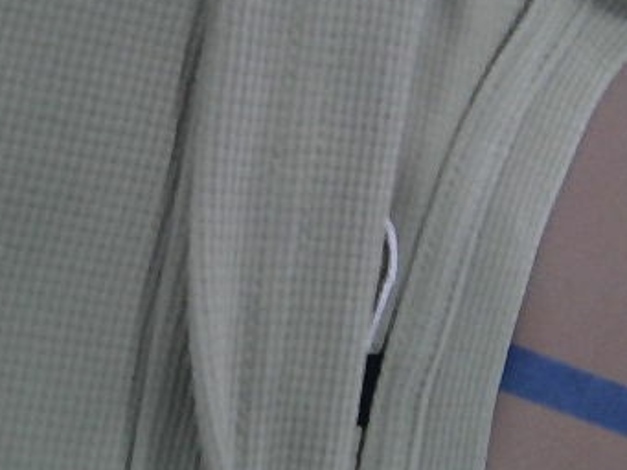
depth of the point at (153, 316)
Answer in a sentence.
From the viewpoint of this photo, the point at (153, 316) is 15.3 cm away.
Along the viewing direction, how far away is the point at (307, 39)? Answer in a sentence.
The depth of the point at (307, 39) is 15.9 cm.
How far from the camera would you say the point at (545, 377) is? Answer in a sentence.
The estimated depth of the point at (545, 377) from the camera is 17.8 cm.
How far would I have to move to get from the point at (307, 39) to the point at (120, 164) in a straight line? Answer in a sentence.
The distance of the point at (307, 39) from the point at (120, 164) is about 4.2 cm.
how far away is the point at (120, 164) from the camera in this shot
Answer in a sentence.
The z-distance from the camera to the point at (120, 164) is 14.9 cm.
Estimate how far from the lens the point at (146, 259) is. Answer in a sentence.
From the viewpoint of this photo, the point at (146, 259) is 15.2 cm away.
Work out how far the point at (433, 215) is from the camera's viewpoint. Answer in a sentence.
The camera is separated from the point at (433, 215) by 16.8 cm.
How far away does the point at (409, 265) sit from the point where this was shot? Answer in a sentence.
The image puts the point at (409, 265) at a depth of 16.8 cm.
